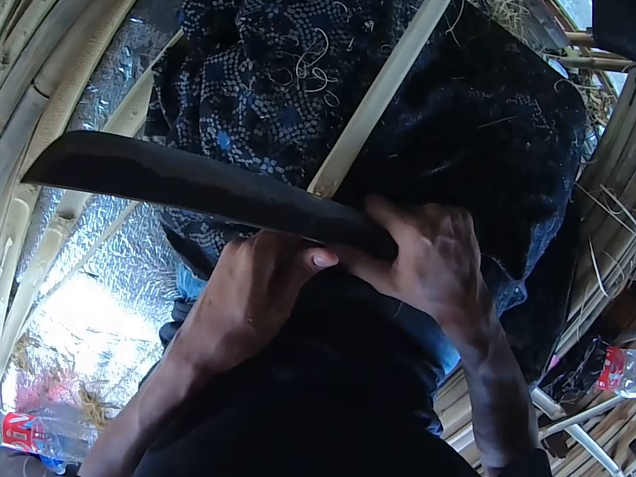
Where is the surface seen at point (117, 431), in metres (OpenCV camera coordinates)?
(-0.177, 0.176, 0.257)

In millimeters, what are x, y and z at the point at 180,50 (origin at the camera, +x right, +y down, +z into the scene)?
(-121, -186, 295)

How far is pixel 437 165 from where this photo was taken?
13.17 inches

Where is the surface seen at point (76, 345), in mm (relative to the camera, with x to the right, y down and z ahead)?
(-385, 169, 465)

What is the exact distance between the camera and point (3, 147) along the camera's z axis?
28.1cm

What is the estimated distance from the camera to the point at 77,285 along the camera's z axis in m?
0.402

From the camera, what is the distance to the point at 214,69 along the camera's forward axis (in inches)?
10.34

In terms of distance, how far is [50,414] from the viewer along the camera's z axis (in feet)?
1.699

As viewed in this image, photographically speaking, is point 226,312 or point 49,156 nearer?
point 49,156

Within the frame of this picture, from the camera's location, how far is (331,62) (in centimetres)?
26.0

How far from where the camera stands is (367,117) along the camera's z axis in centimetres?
27.4

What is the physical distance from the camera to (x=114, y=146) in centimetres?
20.4

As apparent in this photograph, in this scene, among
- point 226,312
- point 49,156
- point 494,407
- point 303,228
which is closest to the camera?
point 49,156

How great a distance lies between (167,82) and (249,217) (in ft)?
0.531

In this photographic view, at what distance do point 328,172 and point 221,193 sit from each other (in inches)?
3.31

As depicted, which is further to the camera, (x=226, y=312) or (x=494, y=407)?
(x=494, y=407)

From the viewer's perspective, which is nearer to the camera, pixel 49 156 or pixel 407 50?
pixel 49 156

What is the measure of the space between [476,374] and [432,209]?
0.532 ft

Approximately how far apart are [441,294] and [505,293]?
15.0 cm

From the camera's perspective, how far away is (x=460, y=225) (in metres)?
0.296

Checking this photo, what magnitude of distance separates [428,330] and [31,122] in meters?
0.477

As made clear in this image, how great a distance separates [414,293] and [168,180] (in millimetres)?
211

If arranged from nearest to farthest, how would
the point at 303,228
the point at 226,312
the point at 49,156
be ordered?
the point at 49,156, the point at 226,312, the point at 303,228
